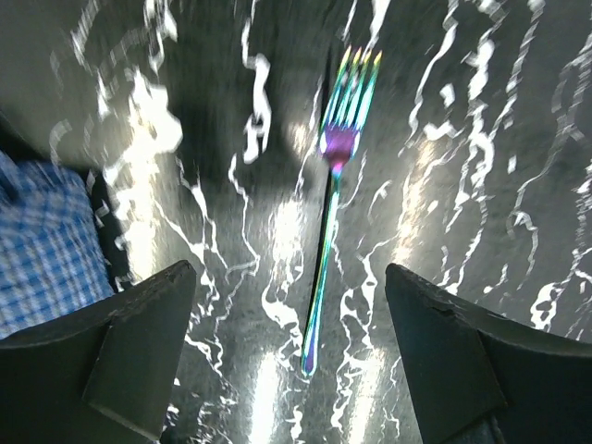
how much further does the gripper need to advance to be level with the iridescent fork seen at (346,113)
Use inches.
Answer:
Around 4 inches
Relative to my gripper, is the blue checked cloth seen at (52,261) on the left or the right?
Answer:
Left
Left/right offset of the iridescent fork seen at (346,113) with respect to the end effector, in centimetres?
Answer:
Right 3 centimetres
